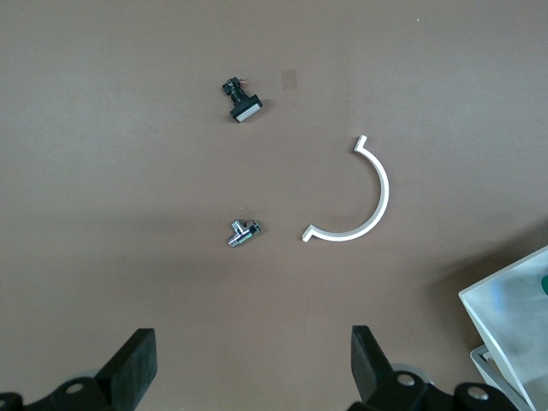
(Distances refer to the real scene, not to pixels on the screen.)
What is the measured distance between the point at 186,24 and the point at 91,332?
57.6cm

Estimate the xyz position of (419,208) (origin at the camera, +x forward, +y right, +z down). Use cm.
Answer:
(55.0, 23.8, -0.1)

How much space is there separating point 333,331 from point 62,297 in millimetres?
506

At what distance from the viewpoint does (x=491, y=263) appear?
55.9cm

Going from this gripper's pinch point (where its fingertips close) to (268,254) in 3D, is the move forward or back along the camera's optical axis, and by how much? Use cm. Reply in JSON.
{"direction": "forward", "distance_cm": 41.4}

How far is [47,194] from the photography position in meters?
0.583

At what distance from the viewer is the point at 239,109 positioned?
1.684 ft

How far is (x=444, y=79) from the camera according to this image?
51.6 cm

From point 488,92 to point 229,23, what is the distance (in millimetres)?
422

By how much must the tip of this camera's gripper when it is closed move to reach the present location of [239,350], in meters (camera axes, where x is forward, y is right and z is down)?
(0.447, -0.059, 0.199)

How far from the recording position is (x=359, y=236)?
0.564 m

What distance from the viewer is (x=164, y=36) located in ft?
1.736

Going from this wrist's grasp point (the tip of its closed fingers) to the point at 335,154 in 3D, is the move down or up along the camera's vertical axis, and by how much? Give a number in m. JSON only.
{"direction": "up", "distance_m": 0.152}

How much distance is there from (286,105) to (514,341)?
52.8 centimetres

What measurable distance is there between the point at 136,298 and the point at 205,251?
162 millimetres

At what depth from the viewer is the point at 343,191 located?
0.553 m

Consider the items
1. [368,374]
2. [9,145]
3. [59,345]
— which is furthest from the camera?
[59,345]

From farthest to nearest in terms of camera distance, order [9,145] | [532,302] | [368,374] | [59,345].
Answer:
[59,345] > [9,145] > [532,302] > [368,374]

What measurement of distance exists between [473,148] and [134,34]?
1.892ft

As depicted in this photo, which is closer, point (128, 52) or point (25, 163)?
point (128, 52)

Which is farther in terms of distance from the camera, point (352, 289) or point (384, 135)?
point (352, 289)

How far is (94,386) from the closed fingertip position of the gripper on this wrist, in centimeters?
7.6

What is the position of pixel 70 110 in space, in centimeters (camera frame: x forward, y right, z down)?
(55.7, -34.9, -16.7)

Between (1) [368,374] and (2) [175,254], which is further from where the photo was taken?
(2) [175,254]

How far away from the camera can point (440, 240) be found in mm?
557

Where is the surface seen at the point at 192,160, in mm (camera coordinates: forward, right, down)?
(559, -142, -82)

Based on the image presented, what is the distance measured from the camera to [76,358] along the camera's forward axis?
63.3 centimetres
